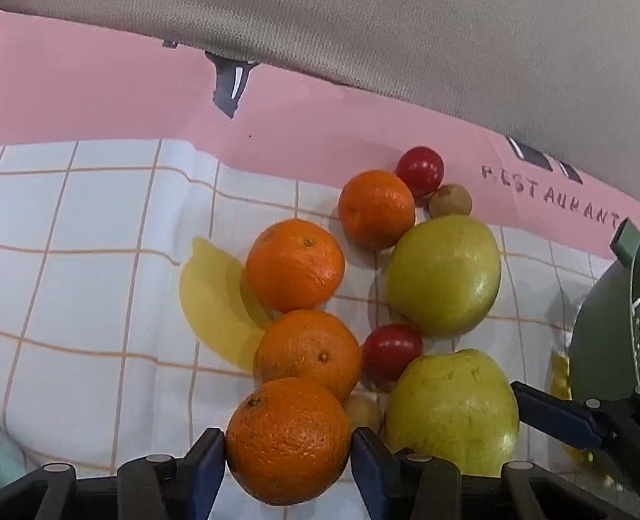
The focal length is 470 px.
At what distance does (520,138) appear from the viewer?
39.2cm

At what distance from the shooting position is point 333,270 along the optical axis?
0.707 feet

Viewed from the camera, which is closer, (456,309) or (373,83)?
(456,309)

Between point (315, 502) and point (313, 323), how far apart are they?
8.3 cm

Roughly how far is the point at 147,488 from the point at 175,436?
110mm

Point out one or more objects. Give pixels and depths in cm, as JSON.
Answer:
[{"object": "round orange mandarin", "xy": [289, 441], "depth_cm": 12.5}]

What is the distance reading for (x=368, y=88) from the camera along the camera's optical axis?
356 millimetres

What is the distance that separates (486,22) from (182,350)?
323 mm

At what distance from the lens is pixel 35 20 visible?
0.275m

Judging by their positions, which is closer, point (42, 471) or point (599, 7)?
point (42, 471)

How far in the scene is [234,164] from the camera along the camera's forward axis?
0.262 m

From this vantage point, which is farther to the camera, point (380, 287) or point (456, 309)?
point (380, 287)

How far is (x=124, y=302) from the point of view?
0.191 m

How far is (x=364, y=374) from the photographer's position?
223 millimetres

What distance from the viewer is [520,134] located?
390mm

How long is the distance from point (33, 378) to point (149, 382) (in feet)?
0.166

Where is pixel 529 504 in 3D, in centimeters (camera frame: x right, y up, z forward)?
(4.0, -4.4, 7.2)

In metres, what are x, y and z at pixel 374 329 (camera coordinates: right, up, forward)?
(0.029, -0.037, 0.247)
